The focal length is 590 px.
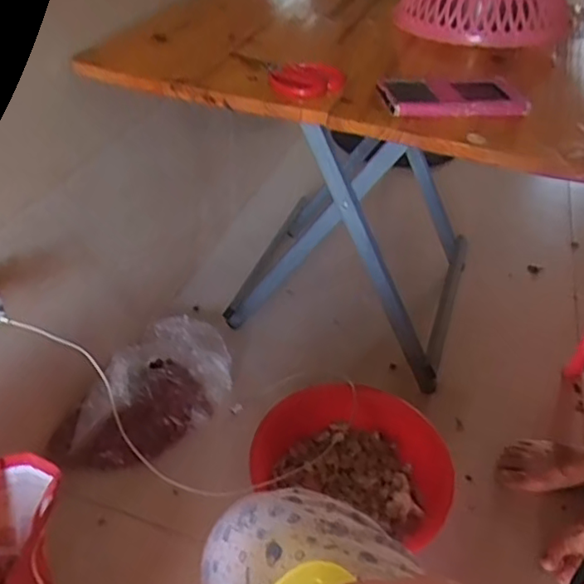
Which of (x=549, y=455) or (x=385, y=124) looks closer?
(x=385, y=124)

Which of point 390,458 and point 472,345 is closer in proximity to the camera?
point 390,458

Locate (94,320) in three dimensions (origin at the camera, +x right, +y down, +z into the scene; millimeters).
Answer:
(-318, 46, 961)

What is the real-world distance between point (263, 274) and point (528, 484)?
0.666 metres

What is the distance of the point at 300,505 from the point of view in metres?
0.422

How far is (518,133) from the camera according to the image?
0.701 metres

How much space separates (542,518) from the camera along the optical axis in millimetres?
916

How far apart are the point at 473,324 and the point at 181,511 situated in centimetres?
98.4

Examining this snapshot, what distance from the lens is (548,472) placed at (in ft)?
3.061

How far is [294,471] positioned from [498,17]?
67.0 cm

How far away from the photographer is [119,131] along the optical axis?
854 millimetres

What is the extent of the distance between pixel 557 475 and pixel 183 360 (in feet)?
2.142

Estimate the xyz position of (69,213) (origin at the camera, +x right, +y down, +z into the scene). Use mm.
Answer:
(-319, -112, 852)

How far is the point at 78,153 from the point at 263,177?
67.9 centimetres

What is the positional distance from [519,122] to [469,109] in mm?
70

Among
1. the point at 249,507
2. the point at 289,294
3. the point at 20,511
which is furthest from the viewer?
the point at 289,294

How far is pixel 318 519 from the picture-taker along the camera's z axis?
410mm

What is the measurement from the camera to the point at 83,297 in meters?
0.929

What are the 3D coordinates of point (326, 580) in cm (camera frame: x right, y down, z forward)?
(1.9, 16.2, 33.4)

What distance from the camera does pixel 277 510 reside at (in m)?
0.408

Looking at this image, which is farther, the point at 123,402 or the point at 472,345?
the point at 472,345

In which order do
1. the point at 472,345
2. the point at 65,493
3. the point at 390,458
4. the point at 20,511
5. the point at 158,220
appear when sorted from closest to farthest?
the point at 20,511 → the point at 65,493 → the point at 390,458 → the point at 158,220 → the point at 472,345

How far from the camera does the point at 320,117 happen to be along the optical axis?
2.150ft
